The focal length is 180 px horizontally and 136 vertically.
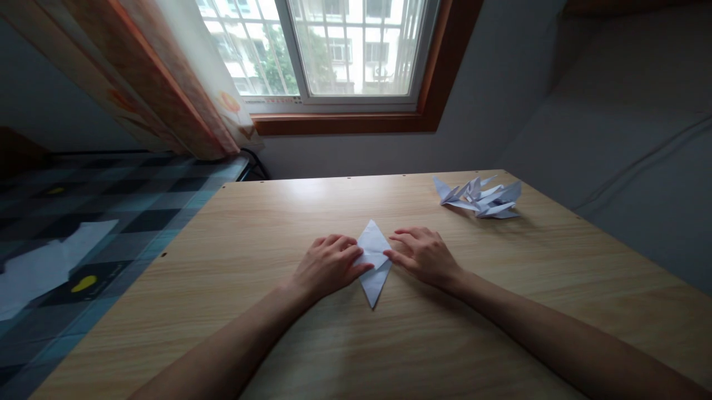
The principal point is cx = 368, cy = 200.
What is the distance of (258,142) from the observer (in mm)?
901

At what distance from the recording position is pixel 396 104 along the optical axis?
92.7cm

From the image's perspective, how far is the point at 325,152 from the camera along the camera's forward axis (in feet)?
3.440

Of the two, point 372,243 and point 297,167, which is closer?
point 372,243

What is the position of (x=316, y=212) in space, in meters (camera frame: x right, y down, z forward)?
(-0.121, 0.037, 0.417)

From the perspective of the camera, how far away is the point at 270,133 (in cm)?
88.7

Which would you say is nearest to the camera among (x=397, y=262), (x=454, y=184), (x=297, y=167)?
(x=397, y=262)

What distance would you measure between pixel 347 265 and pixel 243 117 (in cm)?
95.4

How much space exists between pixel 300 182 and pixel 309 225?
0.707ft

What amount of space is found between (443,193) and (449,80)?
78.7 centimetres

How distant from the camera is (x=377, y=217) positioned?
0.411 meters

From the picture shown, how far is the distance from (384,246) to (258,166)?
974mm

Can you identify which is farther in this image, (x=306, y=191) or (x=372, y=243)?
(x=306, y=191)

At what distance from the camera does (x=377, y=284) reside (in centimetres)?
28.9

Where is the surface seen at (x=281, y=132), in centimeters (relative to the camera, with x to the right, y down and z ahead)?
(-43.4, -45.3, 88.7)

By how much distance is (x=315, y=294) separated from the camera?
0.809 feet

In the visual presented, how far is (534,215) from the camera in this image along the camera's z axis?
42.7cm

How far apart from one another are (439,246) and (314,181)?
1.326 feet

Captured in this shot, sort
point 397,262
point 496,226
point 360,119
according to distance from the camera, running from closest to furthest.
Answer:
point 397,262, point 496,226, point 360,119

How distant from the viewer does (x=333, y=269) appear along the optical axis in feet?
0.850

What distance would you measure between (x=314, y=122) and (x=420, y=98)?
558 mm

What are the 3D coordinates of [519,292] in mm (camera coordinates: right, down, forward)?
(218, 176, 257)

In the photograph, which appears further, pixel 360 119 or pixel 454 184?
pixel 360 119
